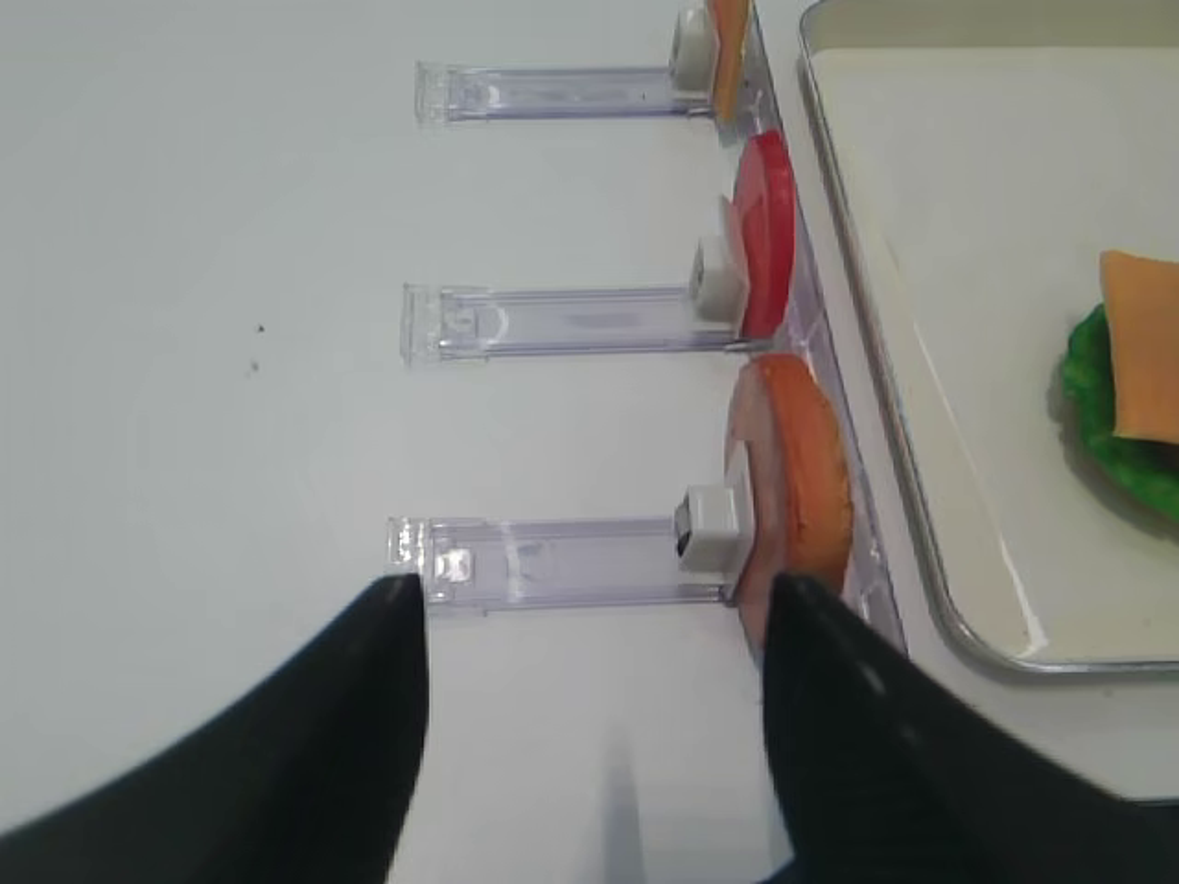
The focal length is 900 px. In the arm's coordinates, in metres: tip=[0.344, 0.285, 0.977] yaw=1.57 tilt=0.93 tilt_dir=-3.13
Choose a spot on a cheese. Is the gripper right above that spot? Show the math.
Cheese: at (1139, 286)
Spot straight below the gripper: (599, 821)
Gap right in the picture ≈ 0.211 m
Gap up in the picture ≈ 0.182 m
Picture right, in the arm's axes = (cos(yaw), sin(yaw)) = (cos(1.57), sin(1.57)) = (0.001, 1.000)
Picture up, in the arm's axes = (-sin(yaw), cos(yaw)) = (-1.000, 0.001)
Move = gap right · picture right + gap up · picture up = 0.211 · (0.001, 1.000) + 0.182 · (-1.000, 0.001) = (-0.182, 0.211) m
New position = tip + move = (0.344, 0.285) + (-0.182, 0.211) = (0.162, 0.496) m
Length of the move = √((-0.182)² + 0.211²) = 0.279 m
Lined up (within 0.02 m)? 0.279 ≥ 0.02, so no
